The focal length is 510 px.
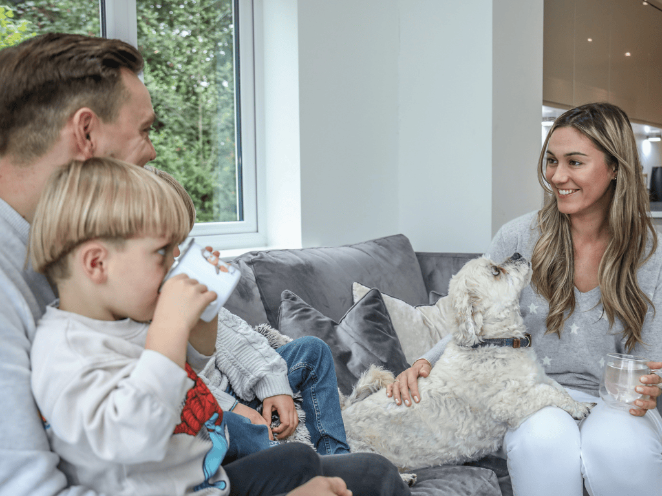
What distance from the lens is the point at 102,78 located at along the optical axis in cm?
77

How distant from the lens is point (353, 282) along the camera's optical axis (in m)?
2.16

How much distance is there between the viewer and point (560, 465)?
4.54 feet

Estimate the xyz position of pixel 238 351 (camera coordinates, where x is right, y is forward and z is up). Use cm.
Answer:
(-25, 136, -27)

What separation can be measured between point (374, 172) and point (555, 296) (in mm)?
1571

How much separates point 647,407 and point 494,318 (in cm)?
45

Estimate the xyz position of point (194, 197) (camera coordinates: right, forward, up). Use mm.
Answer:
(-689, 2572, 252)

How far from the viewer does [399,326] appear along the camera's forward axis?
2.02 metres

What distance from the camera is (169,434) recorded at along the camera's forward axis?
0.64m

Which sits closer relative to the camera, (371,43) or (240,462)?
(240,462)

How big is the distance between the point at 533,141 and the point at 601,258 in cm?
179

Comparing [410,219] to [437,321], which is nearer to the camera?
[437,321]

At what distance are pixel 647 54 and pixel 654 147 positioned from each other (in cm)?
108

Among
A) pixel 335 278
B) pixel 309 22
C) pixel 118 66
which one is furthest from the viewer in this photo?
pixel 309 22

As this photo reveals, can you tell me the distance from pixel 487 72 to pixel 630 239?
1563 millimetres

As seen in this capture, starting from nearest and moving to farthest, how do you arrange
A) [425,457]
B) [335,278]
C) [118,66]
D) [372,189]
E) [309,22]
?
[118,66] → [425,457] → [335,278] → [309,22] → [372,189]

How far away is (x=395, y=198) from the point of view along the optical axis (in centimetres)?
322

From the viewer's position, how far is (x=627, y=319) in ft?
5.15

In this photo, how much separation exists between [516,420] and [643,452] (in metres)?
0.32

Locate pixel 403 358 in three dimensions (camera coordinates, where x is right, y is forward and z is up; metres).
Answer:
(0.26, 1.86, -0.40)

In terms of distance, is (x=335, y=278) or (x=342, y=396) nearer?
(x=342, y=396)

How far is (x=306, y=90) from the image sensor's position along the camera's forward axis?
8.52 ft

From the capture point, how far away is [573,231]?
5.81 feet
